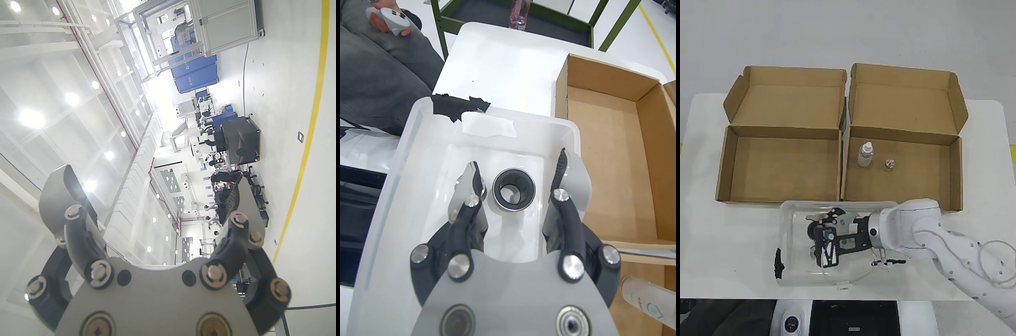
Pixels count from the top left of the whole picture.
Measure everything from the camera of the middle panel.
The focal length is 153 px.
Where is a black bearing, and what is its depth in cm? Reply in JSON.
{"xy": [513, 194], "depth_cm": 24.5}
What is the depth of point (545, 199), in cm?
24.6
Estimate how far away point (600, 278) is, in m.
0.060
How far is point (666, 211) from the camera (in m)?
0.248
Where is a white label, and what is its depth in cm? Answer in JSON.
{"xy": [487, 127], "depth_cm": 20.9}
